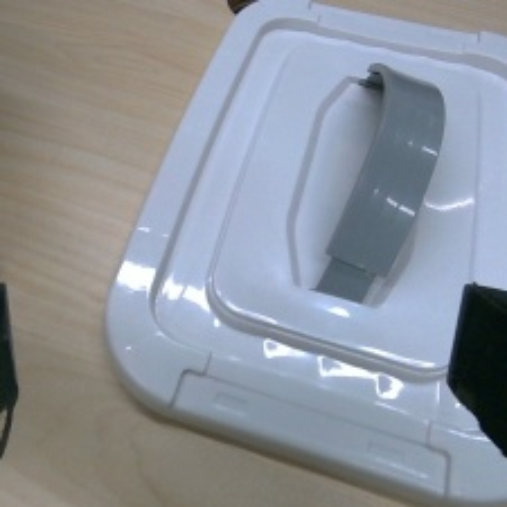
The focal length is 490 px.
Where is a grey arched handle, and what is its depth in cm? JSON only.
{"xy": [386, 179], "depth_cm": 17.7}
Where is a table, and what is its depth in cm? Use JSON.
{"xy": [59, 125], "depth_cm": 24.8}
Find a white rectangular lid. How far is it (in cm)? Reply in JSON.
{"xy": [341, 280], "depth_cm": 18.9}
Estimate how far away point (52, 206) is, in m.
0.224
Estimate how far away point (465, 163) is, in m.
0.231
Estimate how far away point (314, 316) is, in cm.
18.6
